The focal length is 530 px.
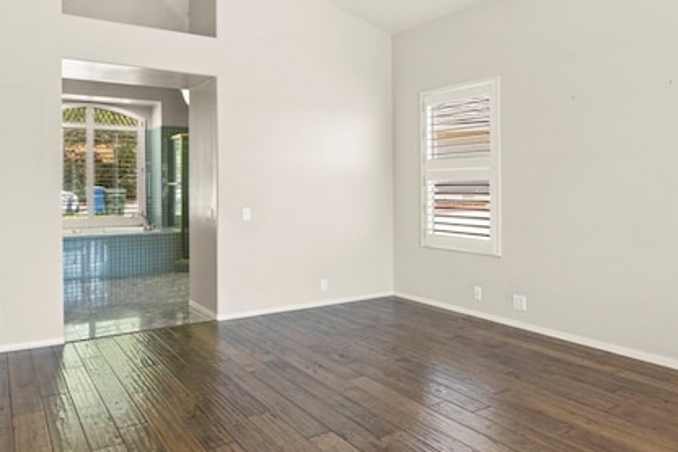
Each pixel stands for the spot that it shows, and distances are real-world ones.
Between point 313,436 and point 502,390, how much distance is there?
1288mm

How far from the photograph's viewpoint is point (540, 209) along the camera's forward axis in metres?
4.55

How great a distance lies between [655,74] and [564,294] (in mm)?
1787

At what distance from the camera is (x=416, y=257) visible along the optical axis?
229 inches

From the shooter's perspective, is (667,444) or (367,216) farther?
(367,216)

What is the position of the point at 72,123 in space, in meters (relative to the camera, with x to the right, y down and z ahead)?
(-4.12, -1.58, 7.85)

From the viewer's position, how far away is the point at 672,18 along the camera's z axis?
3616 mm

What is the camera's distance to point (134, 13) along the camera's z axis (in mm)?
5644

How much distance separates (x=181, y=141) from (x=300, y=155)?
11.2 ft

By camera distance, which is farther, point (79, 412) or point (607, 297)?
point (607, 297)

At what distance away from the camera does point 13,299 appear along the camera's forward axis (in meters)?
4.01

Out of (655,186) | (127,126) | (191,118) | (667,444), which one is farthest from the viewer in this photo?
(127,126)

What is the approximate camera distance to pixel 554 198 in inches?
175

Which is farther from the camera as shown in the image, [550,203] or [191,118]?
[191,118]

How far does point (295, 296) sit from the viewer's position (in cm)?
543

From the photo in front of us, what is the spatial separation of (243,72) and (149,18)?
1.68 meters

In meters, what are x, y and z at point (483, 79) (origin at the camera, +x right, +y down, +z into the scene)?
(1.33, -1.36, 4.90)

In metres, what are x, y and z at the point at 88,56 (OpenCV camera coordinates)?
(-2.07, -1.40, 4.17)

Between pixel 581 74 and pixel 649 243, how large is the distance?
1358 mm

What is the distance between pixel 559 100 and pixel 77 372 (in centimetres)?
414

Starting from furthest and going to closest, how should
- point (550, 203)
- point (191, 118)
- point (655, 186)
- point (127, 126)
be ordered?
point (127, 126) > point (191, 118) > point (550, 203) > point (655, 186)

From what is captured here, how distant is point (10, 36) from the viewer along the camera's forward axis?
3.83m

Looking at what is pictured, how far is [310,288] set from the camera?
218 inches
